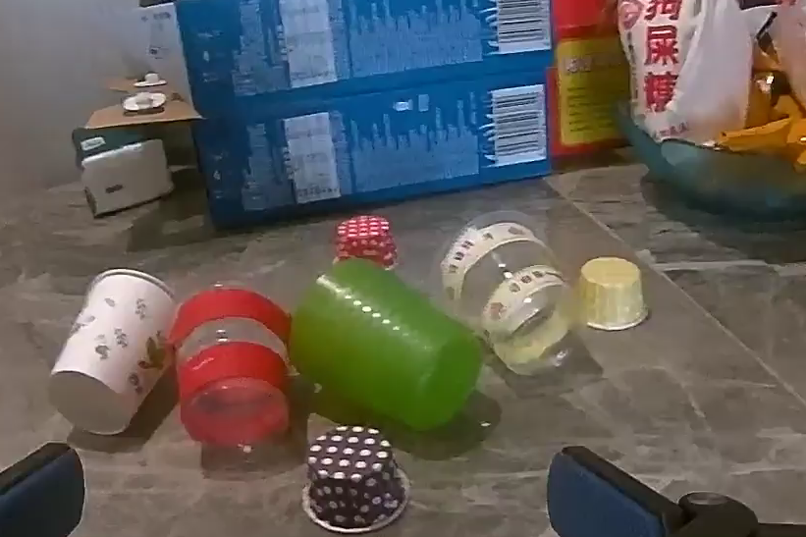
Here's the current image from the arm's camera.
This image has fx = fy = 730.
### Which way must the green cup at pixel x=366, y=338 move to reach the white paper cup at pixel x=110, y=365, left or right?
left

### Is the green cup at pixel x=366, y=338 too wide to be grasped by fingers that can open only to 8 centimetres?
no

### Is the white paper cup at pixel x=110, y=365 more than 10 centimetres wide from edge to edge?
no

